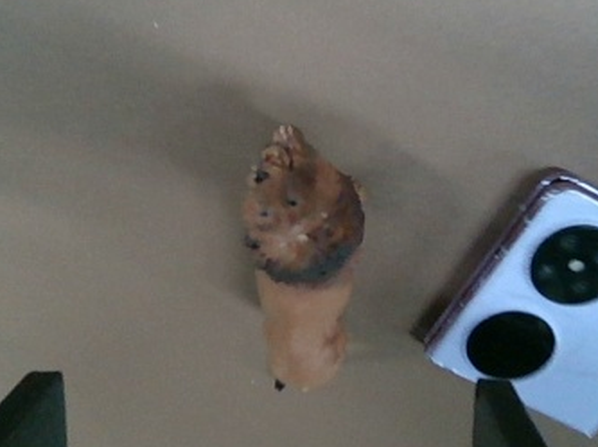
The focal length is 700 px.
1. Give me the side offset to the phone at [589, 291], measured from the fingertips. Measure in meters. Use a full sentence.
For the fingers to line up with the phone at [589, 291], the hand should shift 0.103 meters right.
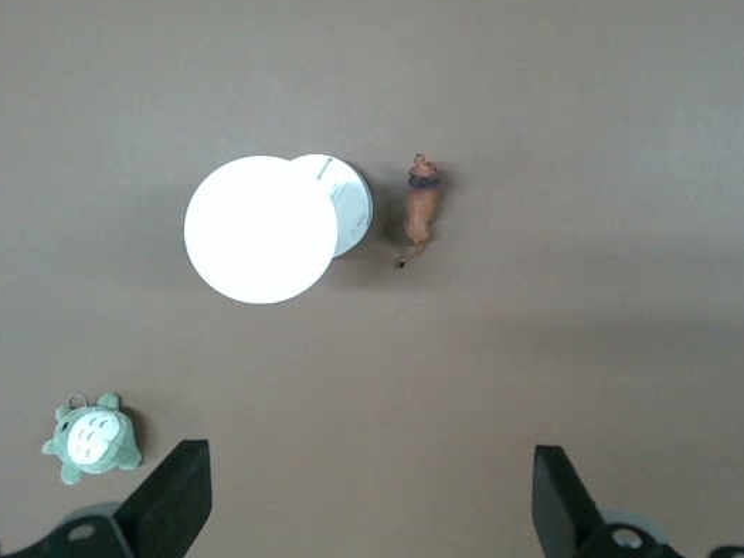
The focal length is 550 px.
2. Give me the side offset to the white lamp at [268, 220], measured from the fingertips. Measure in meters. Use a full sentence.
For the fingers to line up with the white lamp at [268, 220], the hand should shift 0.098 meters left.
